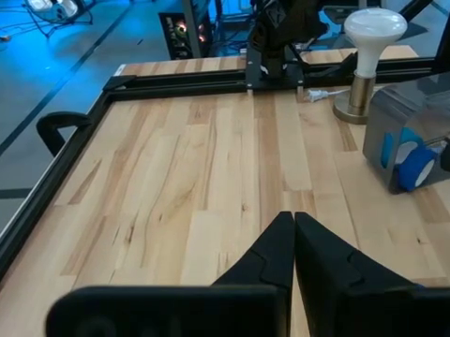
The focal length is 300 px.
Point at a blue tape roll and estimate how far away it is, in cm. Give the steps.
Position in the image: (415, 168)
Endpoints: (401, 186), (430, 150)
Apparent size = √((430 - 401)² + (186 - 150)²) = 46 px
Real size ≈ 6.3 cm
Distance from the camera = focal length · real size / apparent size = 300 · 6.3 / 46 = 41.1 cm
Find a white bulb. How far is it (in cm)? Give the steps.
Position in the image: (375, 26)
Endpoints: (345, 22), (384, 48)
Apparent size = √((384 - 345)² + (48 - 22)²) = 47 px
Real size ≈ 7.3 cm
Distance from the camera = focal length · real size / apparent size = 300 · 7.3 / 47 = 46.6 cm
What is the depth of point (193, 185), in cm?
47.2
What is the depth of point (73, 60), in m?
2.96
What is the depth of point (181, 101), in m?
0.65
